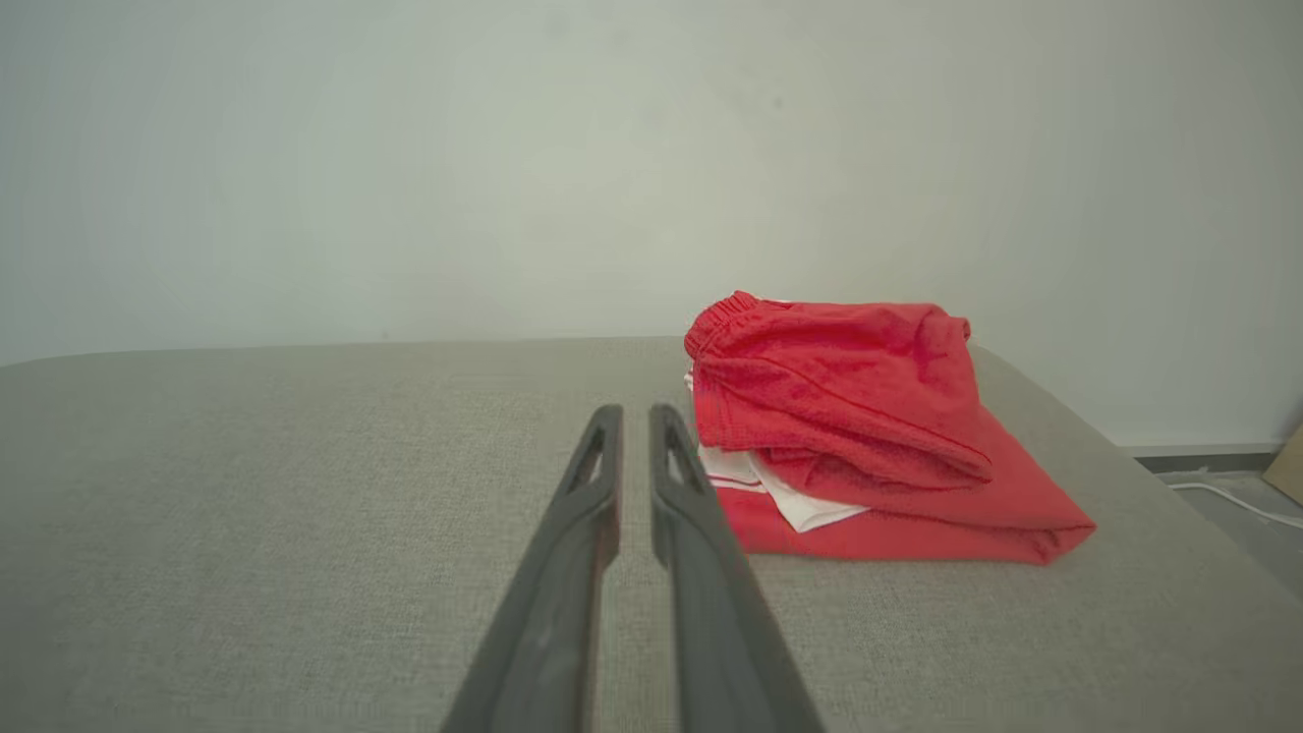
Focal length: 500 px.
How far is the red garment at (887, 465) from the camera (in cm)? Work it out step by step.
True span ≈ 13.5 cm
Edges: (882, 558), (898, 304)
Apparent span = sqrt((898 - 882)^2 + (558 - 304)^2) = 255 px
Distance = focal length * true span / apparent span = 500 * 13.5 / 255 = 26.5 cm
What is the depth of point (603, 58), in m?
0.49
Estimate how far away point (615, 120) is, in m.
0.52
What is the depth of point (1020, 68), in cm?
50.3
